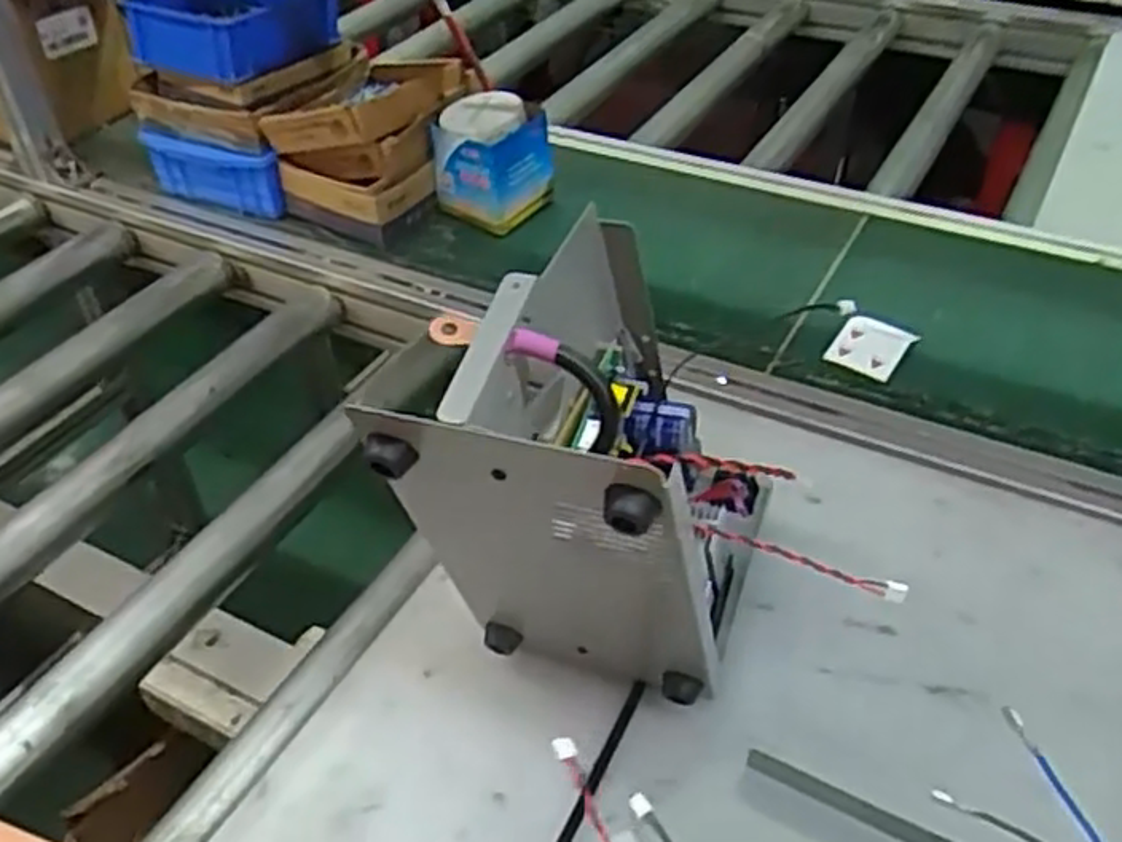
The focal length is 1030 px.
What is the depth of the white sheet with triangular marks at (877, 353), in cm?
89.6
